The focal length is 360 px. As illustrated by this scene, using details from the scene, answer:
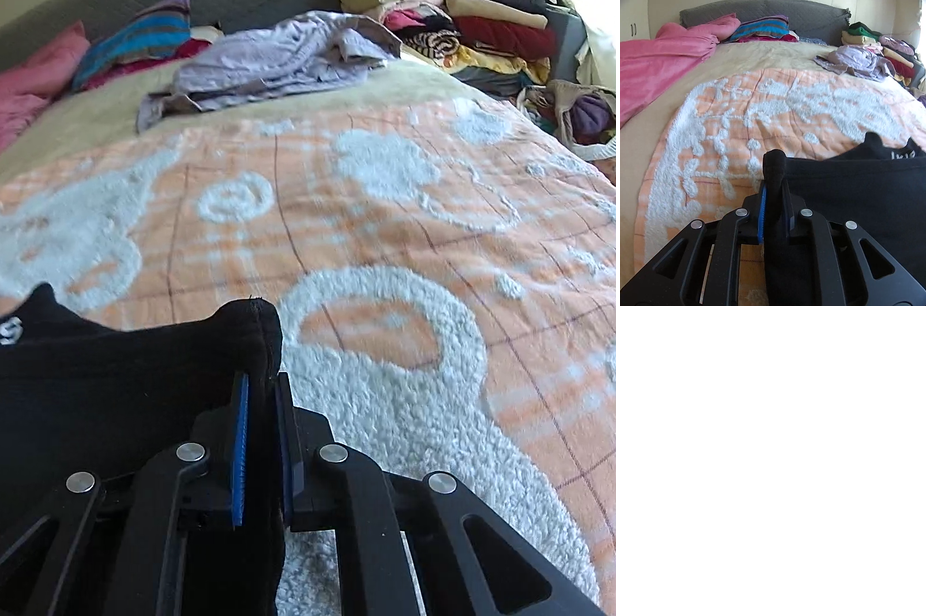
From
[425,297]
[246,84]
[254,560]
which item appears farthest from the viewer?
[246,84]

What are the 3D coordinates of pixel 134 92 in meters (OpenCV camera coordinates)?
(-0.456, -0.592, 0.747)

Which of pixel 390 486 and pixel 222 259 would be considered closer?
pixel 390 486

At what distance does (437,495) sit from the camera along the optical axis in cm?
6.4

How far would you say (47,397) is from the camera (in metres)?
0.129

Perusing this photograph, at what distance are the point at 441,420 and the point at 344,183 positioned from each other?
0.199m

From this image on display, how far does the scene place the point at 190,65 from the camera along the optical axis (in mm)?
491

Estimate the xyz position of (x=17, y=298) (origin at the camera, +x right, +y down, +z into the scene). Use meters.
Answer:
(-0.223, -0.005, 0.206)

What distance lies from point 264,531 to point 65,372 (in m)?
0.117

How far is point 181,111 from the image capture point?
466 mm

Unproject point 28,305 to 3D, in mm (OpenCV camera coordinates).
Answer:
(-175, 0, 173)

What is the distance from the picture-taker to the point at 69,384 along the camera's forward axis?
0.439 ft

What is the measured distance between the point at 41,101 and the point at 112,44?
389mm

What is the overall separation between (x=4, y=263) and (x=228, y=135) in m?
0.282

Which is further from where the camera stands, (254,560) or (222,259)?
(222,259)

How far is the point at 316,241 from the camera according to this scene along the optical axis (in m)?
0.223

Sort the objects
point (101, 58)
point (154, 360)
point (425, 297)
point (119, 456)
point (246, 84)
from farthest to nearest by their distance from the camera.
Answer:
point (101, 58) > point (246, 84) > point (425, 297) > point (154, 360) > point (119, 456)

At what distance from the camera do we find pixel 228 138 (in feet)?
1.168

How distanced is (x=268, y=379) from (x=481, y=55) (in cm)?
153.3

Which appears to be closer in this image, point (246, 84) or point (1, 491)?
point (1, 491)

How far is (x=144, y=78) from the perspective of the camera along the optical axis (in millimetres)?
902

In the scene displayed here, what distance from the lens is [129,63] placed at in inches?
42.03

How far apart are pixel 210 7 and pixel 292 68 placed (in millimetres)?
1306
